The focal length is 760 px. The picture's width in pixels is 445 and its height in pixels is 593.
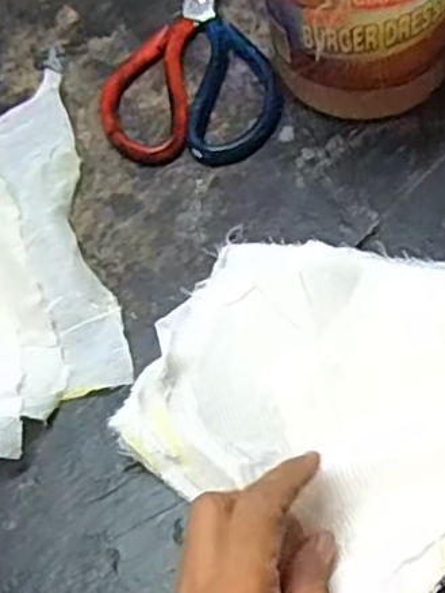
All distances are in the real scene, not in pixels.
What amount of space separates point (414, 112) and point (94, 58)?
20.2cm

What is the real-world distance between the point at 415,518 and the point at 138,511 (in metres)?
0.129

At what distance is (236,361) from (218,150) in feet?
0.506

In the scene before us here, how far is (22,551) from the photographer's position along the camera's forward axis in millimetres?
357

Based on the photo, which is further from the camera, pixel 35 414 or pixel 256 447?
pixel 35 414

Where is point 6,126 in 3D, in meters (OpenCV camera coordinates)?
(-0.125, -0.098, 0.487)

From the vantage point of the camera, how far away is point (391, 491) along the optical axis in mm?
331

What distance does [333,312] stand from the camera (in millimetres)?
370

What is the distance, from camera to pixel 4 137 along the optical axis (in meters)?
0.482

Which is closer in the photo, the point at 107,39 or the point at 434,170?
the point at 434,170

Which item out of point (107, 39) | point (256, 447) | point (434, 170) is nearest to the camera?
point (256, 447)

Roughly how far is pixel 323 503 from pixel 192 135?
0.757ft

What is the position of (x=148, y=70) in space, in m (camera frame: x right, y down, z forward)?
(-0.042, -0.135, 0.492)

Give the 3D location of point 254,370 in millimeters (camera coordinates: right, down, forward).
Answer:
(16, 35, 348)

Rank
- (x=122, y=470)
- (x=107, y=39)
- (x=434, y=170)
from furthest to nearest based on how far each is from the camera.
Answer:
(x=107, y=39)
(x=434, y=170)
(x=122, y=470)

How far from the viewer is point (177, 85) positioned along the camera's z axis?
1.583 ft

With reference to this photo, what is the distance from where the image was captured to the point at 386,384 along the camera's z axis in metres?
0.356

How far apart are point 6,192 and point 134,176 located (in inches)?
2.80

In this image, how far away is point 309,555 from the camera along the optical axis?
0.304 meters

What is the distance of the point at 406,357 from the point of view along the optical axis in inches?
14.23

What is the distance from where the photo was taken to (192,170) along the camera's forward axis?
0.453 metres

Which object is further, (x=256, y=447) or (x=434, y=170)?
(x=434, y=170)

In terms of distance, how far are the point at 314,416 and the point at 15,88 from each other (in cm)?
29.6
